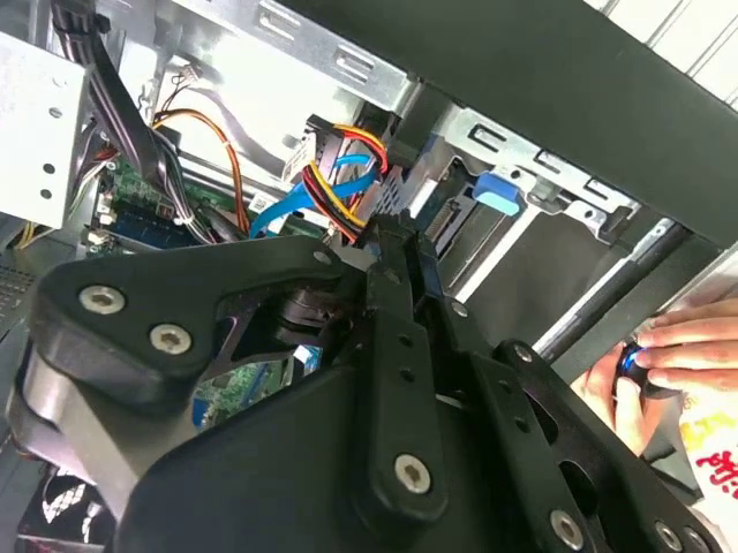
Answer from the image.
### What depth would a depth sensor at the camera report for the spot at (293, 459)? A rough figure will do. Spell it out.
sixty-five millimetres

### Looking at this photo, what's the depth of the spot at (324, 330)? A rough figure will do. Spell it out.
one hundred thirteen millimetres

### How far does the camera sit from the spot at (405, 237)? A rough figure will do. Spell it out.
one hundred forty-eight millimetres

